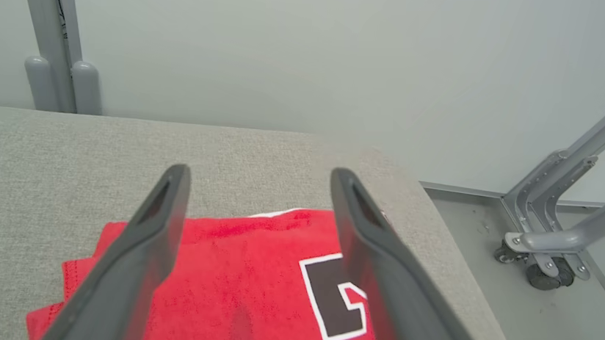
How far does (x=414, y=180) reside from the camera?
412 millimetres

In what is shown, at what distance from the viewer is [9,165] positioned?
253 millimetres

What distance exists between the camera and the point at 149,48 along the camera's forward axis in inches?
21.37

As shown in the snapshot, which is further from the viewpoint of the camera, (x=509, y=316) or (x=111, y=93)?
(x=509, y=316)

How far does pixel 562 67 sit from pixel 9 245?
0.84m

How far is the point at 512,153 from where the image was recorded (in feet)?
2.79

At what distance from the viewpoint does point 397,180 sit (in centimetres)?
39.8

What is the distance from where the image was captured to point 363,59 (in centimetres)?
61.8

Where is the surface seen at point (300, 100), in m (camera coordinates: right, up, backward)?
(-0.005, 0.128, -0.665)

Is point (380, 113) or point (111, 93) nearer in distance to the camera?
point (111, 93)

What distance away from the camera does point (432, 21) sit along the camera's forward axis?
58.0 cm

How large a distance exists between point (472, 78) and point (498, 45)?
6.8cm

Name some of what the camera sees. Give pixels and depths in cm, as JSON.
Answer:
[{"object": "grey upright post", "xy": [48, 44], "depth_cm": 50.7}, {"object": "red jersey", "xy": [243, 308], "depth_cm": 18.4}]

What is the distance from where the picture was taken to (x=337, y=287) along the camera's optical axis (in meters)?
0.20

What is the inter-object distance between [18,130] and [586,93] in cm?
92.4

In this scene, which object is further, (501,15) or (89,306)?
(501,15)

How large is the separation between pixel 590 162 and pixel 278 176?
2.647ft

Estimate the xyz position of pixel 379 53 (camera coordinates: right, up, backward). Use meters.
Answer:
(0.126, 0.195, -0.611)
